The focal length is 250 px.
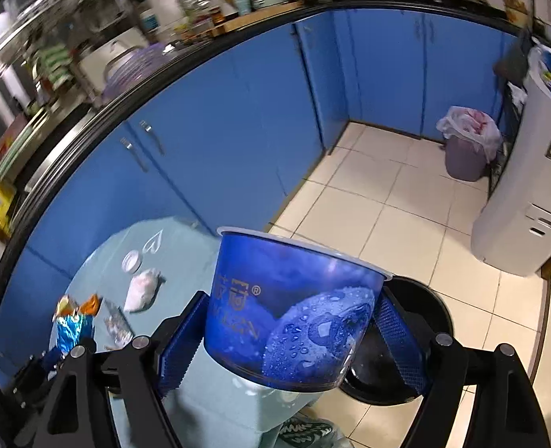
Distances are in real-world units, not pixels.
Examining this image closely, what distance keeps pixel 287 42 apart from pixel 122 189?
0.765m

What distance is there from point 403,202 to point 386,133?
529 millimetres

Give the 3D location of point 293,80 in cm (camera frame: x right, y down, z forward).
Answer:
(6.3, -57.0, 85.4)

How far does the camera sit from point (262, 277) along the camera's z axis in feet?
0.260

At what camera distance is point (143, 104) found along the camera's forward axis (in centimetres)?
47.5

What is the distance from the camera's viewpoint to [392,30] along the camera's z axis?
75.3 cm

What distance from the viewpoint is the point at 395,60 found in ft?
2.885

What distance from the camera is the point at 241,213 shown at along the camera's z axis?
0.904 m

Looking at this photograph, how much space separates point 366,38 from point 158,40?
3.112ft

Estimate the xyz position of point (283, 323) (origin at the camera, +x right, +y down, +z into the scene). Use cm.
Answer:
(0.2, 3.2, 7.4)

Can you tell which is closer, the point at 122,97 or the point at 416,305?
the point at 416,305

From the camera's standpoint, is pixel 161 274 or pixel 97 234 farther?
pixel 97 234

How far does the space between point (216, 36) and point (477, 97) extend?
1133 millimetres

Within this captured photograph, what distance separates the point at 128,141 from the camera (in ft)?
1.561

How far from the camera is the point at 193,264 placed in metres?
0.334

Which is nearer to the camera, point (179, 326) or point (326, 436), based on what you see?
point (179, 326)

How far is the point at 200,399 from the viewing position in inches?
8.52

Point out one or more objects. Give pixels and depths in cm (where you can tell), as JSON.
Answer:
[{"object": "big blue paper cup", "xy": [292, 310], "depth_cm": 7.5}, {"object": "white appliance", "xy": [531, 179]}, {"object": "round black bin", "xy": [373, 367]}, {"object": "lined grey bin", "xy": [467, 147], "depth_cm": 77.2}]
